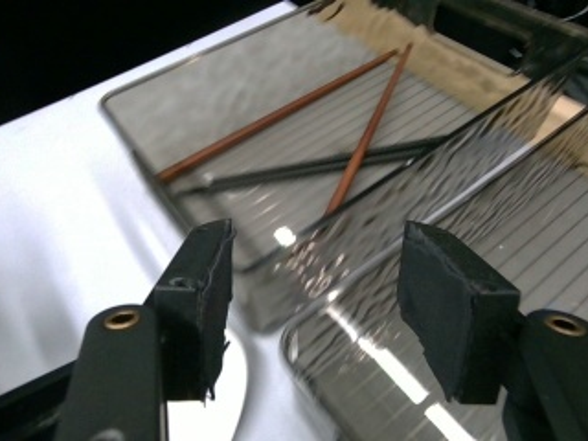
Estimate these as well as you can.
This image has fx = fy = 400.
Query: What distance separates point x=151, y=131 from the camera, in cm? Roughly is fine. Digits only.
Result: 27
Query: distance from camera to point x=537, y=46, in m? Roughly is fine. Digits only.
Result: 0.27
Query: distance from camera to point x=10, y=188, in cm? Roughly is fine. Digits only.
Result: 30
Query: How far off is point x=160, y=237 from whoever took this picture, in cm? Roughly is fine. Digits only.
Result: 26
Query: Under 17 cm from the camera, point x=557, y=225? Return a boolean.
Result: False
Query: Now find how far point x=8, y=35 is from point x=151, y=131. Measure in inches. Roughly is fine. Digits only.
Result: 9
